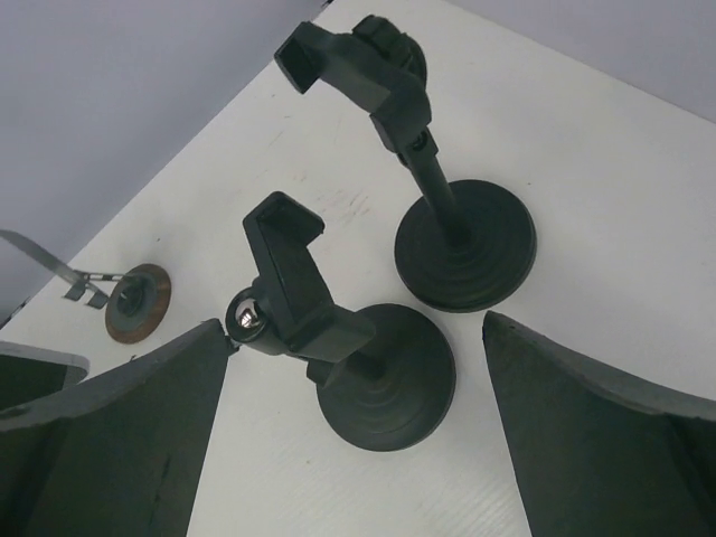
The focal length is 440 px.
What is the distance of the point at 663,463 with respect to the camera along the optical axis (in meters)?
0.06

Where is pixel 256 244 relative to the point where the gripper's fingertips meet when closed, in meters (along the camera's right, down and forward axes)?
(-0.043, -0.031, 0.041)

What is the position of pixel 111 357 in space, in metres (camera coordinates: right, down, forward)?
(-0.274, 0.092, 0.479)

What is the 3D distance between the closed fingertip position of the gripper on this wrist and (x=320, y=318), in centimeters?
3.0

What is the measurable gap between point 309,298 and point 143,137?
54.6 centimetres

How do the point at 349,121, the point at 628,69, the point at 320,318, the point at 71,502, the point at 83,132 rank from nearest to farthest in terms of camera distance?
the point at 71,502 < the point at 320,318 < the point at 628,69 < the point at 349,121 < the point at 83,132

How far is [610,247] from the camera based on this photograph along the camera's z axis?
0.31 m

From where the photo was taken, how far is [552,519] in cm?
10.0

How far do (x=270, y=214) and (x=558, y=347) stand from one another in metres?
0.13

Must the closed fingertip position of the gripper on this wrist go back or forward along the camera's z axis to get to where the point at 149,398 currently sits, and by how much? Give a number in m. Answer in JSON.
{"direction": "back", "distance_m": 0.055}

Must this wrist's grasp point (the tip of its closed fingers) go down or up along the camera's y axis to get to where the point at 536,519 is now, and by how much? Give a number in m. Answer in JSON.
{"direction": "down", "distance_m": 0.044}

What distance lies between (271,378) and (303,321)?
232 millimetres

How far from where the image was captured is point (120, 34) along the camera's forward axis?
1.681ft

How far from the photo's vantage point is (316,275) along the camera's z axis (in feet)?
0.66

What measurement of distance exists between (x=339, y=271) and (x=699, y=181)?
0.923 ft

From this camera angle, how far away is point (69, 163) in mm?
575

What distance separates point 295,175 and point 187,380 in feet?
1.23

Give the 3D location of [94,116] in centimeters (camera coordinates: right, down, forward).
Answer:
(-34.0, -20.2, 55.5)

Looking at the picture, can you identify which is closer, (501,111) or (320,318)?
(320,318)

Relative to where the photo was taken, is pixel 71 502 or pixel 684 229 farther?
pixel 684 229

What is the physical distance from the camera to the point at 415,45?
18.7 cm

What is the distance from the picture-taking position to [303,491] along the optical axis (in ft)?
1.11

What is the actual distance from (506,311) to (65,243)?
2.073ft

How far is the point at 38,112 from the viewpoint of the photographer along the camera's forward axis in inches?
20.38

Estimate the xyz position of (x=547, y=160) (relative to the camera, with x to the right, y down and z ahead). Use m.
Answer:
(0.154, -0.093, 0.355)

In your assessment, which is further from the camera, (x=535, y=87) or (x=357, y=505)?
(x=535, y=87)

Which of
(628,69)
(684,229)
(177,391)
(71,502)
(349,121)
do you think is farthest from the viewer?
(349,121)
